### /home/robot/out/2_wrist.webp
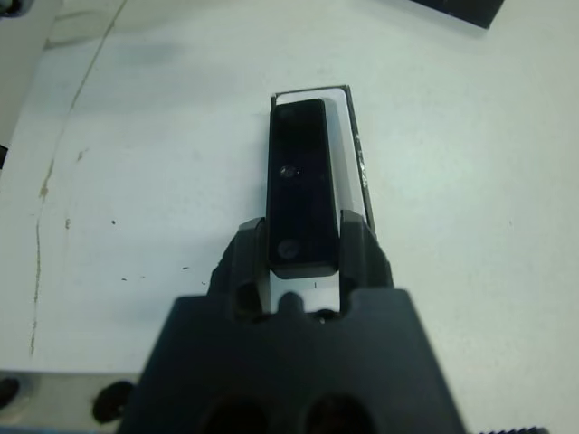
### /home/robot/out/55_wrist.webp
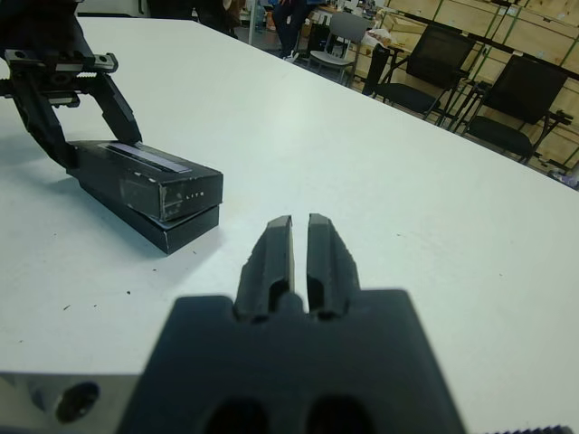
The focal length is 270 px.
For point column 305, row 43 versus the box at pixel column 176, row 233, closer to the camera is the box at pixel column 176, row 233.
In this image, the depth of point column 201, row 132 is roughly 33.6 centimeters.
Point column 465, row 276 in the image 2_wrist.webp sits 15.1 centimeters from the camera.
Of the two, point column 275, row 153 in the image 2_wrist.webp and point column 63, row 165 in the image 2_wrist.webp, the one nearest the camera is point column 275, row 153 in the image 2_wrist.webp.
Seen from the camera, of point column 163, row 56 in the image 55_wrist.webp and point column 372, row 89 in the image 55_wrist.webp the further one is point column 372, row 89 in the image 55_wrist.webp.
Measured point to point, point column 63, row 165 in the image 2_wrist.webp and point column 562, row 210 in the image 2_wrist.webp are 32.9 centimeters apart.
